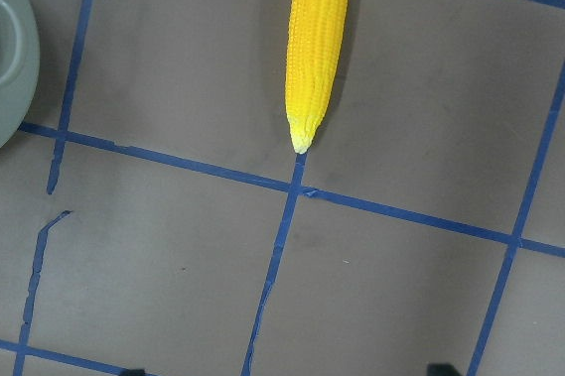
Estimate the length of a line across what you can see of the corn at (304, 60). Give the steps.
Real span ~ 4.5 cm
Edge pixels: (287, 59), (336, 64)
Apparent span = sqrt((336 - 287)**2 + (64 - 59)**2) = 49 px
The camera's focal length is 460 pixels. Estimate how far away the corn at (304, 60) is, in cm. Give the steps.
Depth = focal length * real span / apparent span = 460 * 4.5 / 49 = 42.2 cm
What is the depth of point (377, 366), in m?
0.499
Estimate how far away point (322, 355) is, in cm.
49.8
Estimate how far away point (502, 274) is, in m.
0.484
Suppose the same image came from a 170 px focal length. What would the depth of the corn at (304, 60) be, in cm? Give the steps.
Depth = focal length * real span / apparent span = 170 * 4.5 / 49 = 15.6 cm
